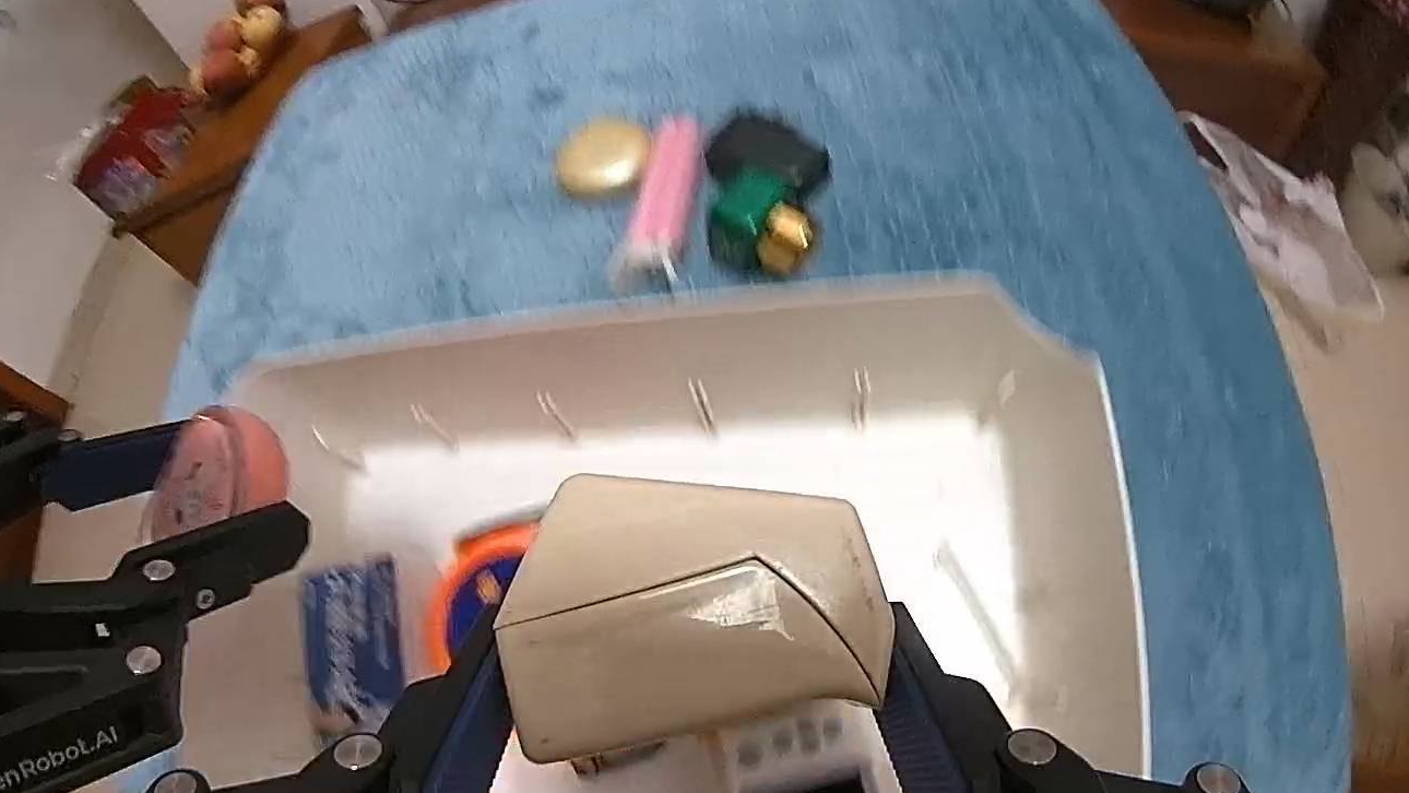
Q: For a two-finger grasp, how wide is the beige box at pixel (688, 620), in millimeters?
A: I'd say 42 mm.
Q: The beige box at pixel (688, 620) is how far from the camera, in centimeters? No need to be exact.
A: I'd estimate 10 cm.
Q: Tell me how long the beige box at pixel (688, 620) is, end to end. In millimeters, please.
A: It's 61 mm long.
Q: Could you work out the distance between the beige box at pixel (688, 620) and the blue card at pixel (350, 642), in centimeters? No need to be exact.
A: Looks like 20 cm.
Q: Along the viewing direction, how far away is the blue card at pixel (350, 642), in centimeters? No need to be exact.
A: It's roughly 23 cm from the lens.
